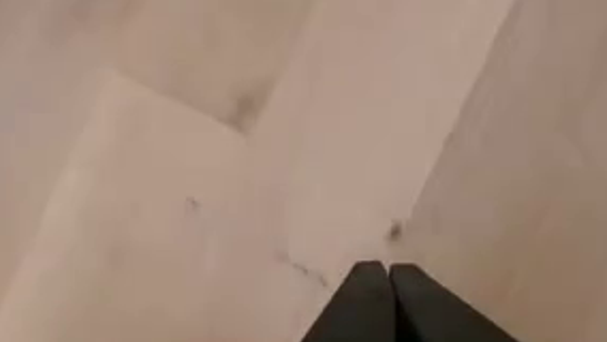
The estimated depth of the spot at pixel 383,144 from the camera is 16.9 centimeters.
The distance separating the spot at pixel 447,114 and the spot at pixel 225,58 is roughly 6.0 centimeters.
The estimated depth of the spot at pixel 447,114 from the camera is 16.6 centimeters.
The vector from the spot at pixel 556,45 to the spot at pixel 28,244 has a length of 14.9 centimeters.
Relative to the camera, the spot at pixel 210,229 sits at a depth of 18.0 centimeters.
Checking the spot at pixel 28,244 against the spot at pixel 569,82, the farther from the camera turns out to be the spot at pixel 28,244.
